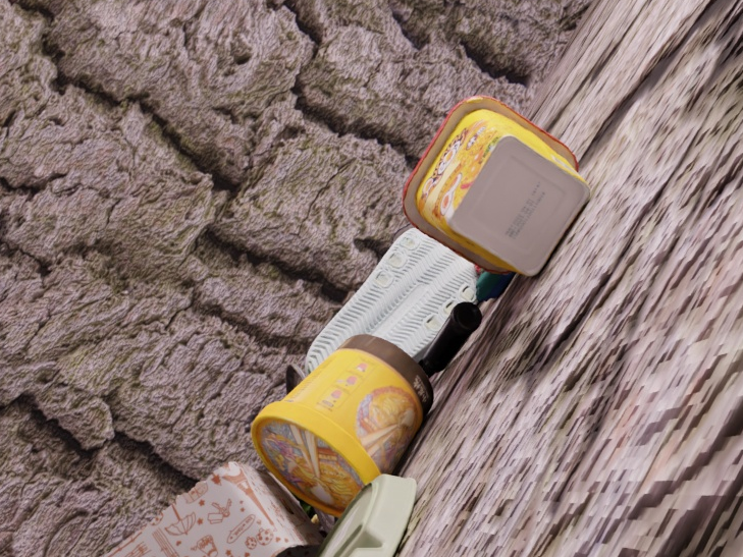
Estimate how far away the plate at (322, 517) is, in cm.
93.4
